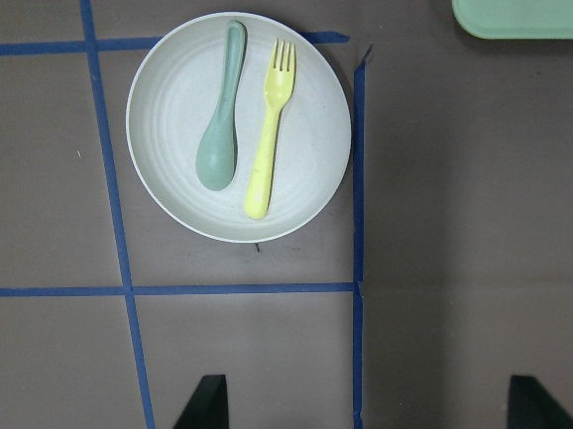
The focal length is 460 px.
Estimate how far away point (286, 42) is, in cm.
41.0
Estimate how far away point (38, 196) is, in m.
0.459
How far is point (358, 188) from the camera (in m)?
0.451
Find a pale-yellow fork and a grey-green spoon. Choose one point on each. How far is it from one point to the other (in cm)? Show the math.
Pale-yellow fork: at (270, 130), depth ≈ 43.1 cm
Grey-green spoon: at (221, 120), depth ≈ 43.1 cm
Gap in the image plane ≈ 4.7 cm
Depth gap = 43.1 - 43.1 = 0.0 cm
Total distance = √(gap in the image plane² + depth gap²) = √(4.7² + 0.0²) = 4.7 cm
